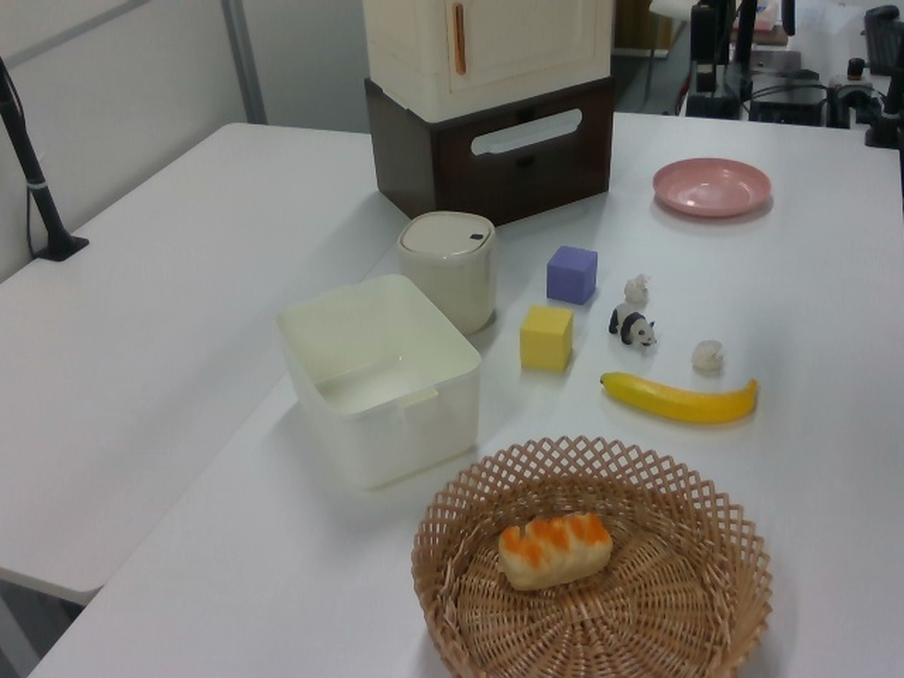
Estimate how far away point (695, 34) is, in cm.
96.0
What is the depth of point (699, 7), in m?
0.948
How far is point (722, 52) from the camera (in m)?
1.072
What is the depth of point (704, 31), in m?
0.955
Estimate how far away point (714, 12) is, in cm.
94.1
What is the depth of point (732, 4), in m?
1.004
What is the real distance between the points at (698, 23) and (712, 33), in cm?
1.9
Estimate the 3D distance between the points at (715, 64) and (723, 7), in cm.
6.2
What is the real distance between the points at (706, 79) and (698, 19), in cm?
7.5
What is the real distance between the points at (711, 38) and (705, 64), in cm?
3.8
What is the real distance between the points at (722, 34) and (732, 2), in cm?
5.3
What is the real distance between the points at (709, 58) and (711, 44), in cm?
1.5
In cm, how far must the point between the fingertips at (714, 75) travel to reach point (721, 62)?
4.3
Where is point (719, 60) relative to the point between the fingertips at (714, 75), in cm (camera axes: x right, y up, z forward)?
1.6, 2.8, 2.9
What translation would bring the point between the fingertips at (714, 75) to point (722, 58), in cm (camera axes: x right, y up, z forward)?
1.9, 2.9, 2.6
